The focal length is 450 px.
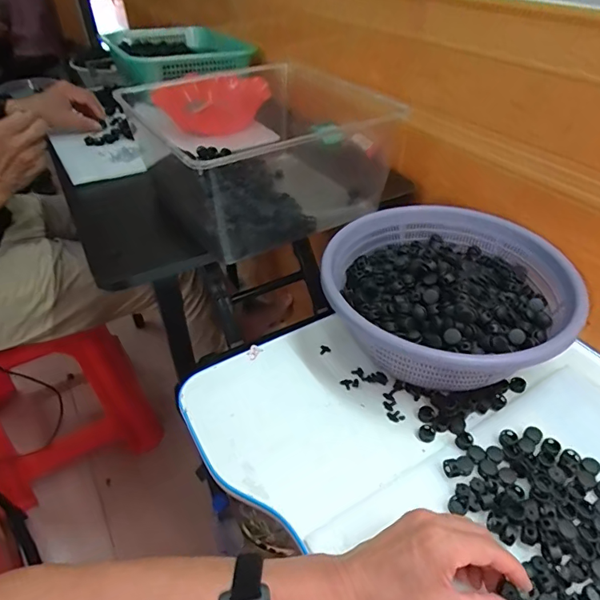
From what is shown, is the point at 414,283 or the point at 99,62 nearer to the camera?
the point at 414,283

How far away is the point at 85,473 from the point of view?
1.13 meters

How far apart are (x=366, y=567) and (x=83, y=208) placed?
0.66 metres

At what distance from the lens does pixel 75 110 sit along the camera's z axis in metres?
0.78

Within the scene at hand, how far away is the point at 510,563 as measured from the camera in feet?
1.10

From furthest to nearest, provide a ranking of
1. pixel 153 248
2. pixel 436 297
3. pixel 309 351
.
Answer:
pixel 153 248
pixel 309 351
pixel 436 297

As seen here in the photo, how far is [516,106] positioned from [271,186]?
1.141 ft

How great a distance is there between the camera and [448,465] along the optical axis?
44.4 centimetres

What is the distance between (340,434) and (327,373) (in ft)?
0.28

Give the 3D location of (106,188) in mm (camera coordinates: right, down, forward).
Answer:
(-308, -178, 718)

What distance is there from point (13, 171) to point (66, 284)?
231 millimetres

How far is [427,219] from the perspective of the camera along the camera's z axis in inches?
25.12

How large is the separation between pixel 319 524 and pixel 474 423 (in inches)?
8.10

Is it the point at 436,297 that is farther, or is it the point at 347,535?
the point at 436,297

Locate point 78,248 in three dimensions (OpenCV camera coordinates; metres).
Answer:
(-0.426, -0.098, 0.866)

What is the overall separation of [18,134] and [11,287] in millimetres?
245

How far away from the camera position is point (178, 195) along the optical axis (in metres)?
0.75

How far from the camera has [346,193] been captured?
68.0cm

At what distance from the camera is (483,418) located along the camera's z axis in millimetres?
504

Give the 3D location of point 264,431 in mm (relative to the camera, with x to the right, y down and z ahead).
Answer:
(-39, 145, 498)

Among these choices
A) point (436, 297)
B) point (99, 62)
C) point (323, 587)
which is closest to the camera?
point (323, 587)

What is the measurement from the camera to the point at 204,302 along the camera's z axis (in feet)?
3.48

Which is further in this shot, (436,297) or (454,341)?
(436,297)
